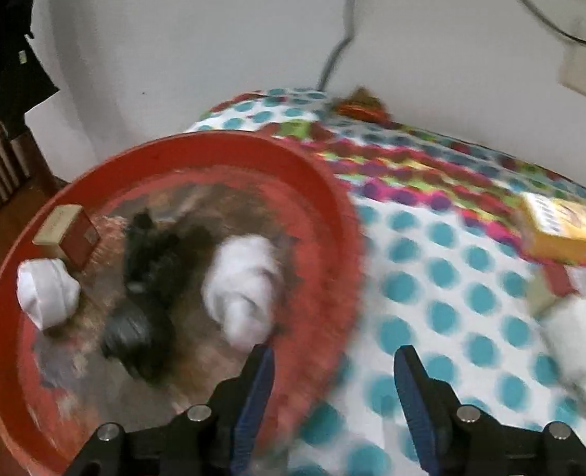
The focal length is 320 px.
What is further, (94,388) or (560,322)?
(94,388)

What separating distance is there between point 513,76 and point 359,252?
0.285 meters

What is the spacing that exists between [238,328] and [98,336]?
4.97 inches

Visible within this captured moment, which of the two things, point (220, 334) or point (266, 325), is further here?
point (220, 334)

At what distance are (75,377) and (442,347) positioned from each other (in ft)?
0.830

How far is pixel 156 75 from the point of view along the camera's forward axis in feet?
1.841

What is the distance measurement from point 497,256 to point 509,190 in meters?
0.106

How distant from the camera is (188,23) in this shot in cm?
43.5

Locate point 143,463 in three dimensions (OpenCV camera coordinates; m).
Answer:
(-0.042, 0.057, 0.062)

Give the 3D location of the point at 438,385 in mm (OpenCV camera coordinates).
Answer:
(42, 44, 80)

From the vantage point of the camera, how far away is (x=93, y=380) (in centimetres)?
17.4

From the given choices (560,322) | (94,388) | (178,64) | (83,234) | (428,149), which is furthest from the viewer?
(178,64)

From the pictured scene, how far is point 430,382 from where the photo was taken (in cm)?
8.2

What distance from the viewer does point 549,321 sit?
0.152m

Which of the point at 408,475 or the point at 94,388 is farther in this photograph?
the point at 94,388

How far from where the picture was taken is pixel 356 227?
195 millimetres

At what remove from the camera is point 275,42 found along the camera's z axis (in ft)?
1.291

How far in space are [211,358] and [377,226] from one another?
158 millimetres

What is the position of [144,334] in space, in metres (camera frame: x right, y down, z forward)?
(-0.081, 0.049, 0.152)

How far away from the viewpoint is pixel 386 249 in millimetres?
229

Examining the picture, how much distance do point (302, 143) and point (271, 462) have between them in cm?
29.8

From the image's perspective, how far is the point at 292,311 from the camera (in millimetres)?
201

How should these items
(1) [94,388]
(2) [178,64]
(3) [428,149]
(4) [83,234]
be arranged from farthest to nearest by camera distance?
(2) [178,64] > (3) [428,149] > (4) [83,234] > (1) [94,388]
